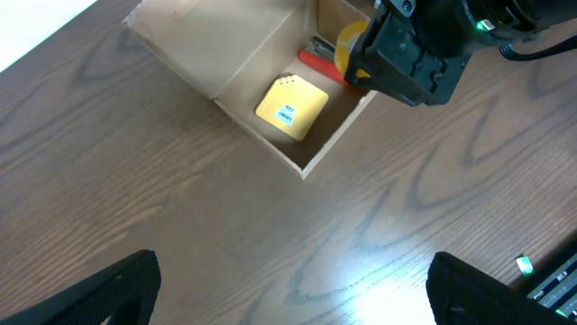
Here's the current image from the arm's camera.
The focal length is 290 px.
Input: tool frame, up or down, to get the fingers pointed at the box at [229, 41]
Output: up
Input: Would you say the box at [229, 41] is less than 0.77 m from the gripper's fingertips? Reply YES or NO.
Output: YES
